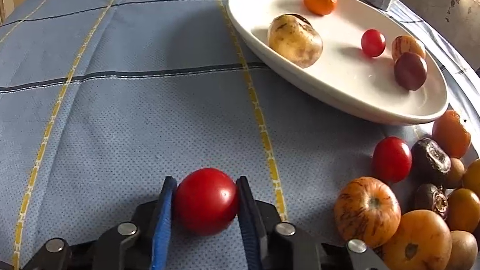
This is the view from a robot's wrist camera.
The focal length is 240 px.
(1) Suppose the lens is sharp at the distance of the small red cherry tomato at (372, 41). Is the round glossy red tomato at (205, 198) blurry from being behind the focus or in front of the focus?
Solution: in front of the focus
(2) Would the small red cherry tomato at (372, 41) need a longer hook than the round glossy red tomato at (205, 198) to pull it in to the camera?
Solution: yes
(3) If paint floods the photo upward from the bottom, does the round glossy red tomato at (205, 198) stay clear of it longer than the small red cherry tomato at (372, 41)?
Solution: no
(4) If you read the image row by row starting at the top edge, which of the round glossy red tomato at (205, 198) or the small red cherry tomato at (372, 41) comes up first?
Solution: the small red cherry tomato
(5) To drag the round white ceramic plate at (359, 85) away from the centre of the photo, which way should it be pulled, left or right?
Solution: right
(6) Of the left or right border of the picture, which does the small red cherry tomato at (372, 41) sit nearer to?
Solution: right
